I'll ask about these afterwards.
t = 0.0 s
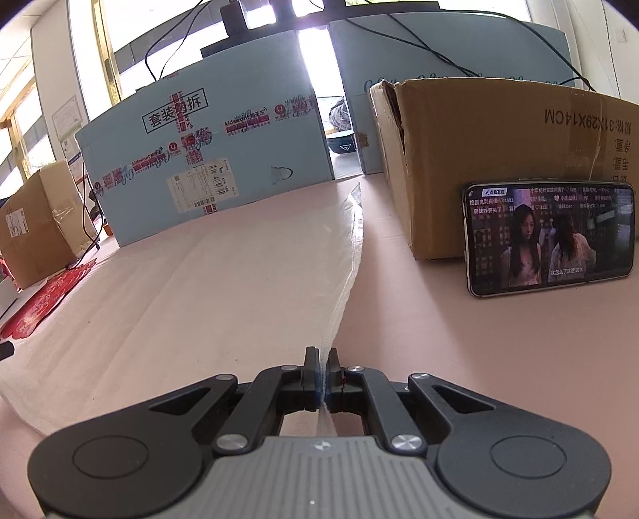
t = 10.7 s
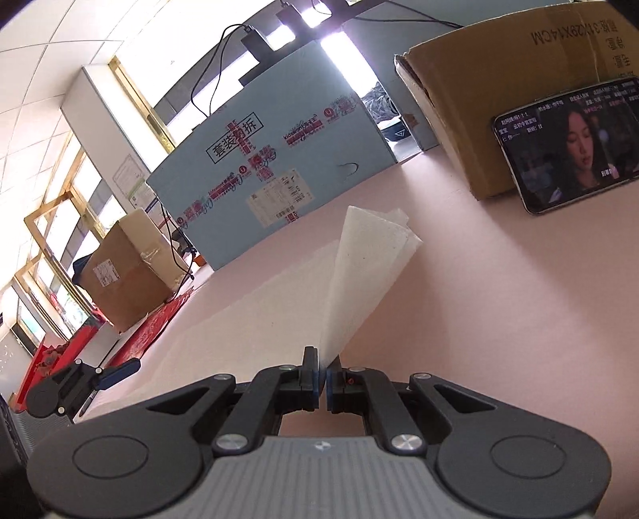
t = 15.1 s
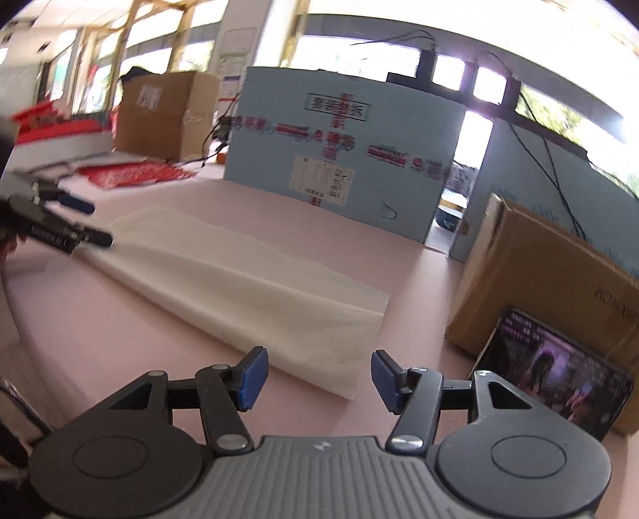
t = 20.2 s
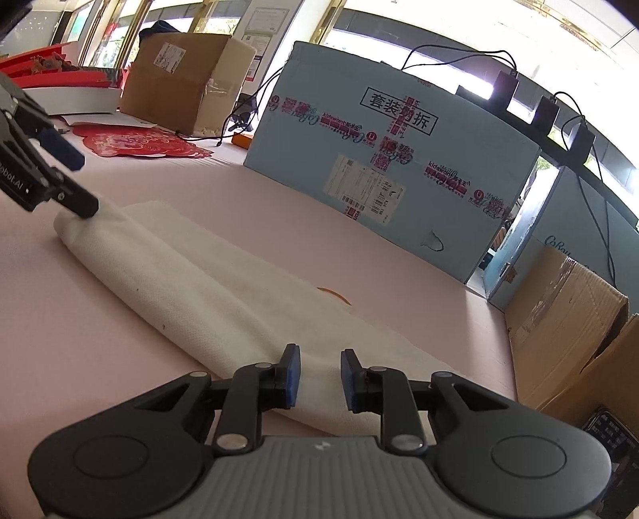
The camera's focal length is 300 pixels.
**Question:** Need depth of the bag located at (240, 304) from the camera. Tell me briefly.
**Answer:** The depth is 16.8 centimeters.

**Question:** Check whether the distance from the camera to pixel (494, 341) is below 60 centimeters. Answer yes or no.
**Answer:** Yes.

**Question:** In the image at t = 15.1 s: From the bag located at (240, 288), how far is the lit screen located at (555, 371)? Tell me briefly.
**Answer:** I get 27.9 centimeters.

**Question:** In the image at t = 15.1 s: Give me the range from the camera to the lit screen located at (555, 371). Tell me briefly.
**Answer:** Roughly 17.6 centimeters.

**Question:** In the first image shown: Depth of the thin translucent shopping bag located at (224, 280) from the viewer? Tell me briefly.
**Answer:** The depth is 29.0 centimeters.

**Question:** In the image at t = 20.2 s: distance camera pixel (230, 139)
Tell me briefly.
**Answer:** The depth is 76.1 centimeters.

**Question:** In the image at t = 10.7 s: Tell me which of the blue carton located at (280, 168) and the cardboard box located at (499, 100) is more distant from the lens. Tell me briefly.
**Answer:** Looks like the blue carton.

